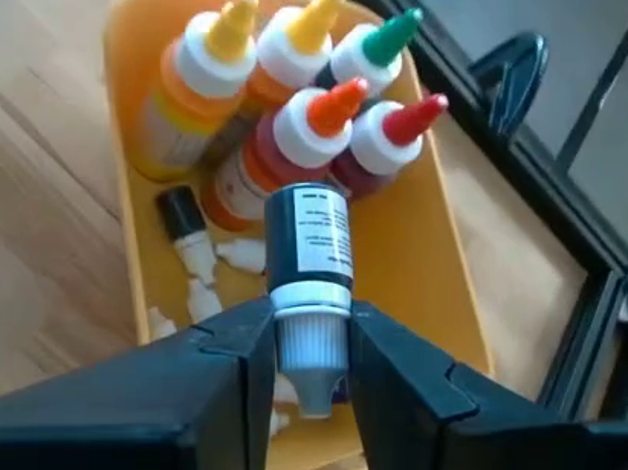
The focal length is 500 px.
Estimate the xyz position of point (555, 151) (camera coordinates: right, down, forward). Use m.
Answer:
(0.913, -0.318, 1.966)

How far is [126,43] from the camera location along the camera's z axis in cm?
18.1

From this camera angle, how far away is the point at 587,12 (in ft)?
7.799

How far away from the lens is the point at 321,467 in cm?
21.5

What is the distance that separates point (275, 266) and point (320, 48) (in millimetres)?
110

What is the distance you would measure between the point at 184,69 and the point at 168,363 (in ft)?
0.434

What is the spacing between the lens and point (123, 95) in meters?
0.195

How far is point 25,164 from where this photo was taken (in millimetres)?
218

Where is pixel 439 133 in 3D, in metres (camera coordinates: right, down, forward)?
(0.089, -0.073, 0.364)

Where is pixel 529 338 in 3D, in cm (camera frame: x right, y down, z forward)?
(14.8, 7.1, 35.7)

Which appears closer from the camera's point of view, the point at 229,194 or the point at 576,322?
the point at 229,194

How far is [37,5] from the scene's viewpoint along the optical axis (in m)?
0.239

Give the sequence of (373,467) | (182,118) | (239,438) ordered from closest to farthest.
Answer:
(239,438) → (373,467) → (182,118)

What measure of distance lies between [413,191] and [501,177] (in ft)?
0.579

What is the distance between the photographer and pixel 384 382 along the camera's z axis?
0.078 metres

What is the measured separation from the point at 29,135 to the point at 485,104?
0.985 feet

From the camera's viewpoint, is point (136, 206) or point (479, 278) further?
point (479, 278)

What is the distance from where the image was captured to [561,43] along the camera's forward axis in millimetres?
2194

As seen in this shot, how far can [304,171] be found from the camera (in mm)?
195

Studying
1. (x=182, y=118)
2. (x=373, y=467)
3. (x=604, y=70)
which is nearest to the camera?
(x=373, y=467)

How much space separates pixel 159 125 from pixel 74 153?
0.062 metres

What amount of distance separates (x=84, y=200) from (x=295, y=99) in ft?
0.387

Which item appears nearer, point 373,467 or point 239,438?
point 239,438
